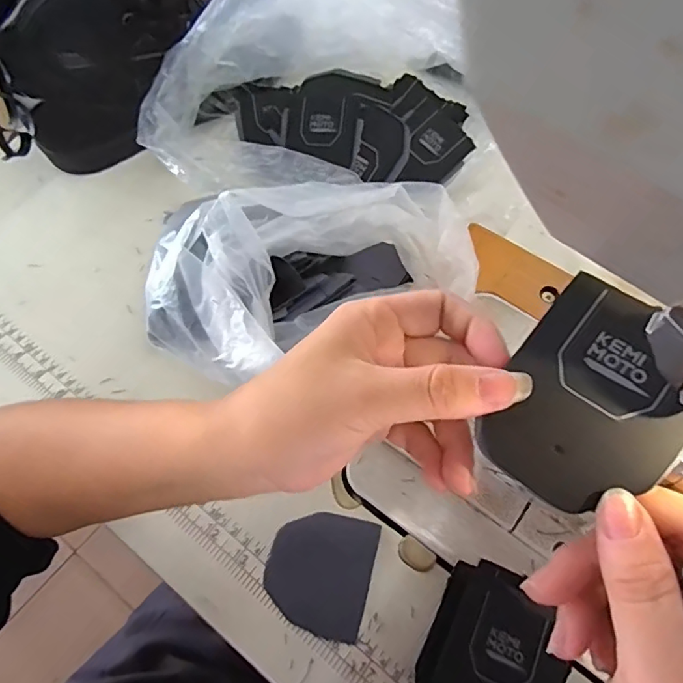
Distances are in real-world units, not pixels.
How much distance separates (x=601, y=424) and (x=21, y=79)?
1.526ft

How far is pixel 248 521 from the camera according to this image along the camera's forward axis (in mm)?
341

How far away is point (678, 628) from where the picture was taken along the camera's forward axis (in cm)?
15.0

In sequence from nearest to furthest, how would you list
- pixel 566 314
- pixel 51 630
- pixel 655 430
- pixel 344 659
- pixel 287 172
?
pixel 655 430
pixel 566 314
pixel 344 659
pixel 287 172
pixel 51 630

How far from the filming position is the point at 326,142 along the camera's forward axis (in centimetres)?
44.9

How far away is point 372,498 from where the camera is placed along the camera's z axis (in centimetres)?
34.6

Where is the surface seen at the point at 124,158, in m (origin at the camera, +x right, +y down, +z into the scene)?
(-0.200, -0.169, 0.483)

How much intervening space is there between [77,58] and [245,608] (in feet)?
1.333

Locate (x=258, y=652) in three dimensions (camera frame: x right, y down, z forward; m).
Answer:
(-0.050, 0.188, 0.308)

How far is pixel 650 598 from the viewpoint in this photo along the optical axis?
15.2 cm

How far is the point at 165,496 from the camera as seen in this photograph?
0.236 metres

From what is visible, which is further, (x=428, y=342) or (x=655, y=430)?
(x=428, y=342)

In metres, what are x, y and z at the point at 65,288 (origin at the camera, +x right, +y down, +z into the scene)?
(-0.225, -0.043, 0.423)

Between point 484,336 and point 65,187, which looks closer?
point 484,336

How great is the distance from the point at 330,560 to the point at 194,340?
168 mm

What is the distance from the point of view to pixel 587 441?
180mm

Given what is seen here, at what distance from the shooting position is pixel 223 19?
413 millimetres

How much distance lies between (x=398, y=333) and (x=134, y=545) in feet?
0.779

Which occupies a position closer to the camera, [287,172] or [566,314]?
[566,314]

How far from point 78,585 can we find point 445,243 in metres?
1.021

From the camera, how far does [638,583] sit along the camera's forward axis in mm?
155

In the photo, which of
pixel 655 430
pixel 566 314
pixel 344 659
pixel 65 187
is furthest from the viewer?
pixel 65 187
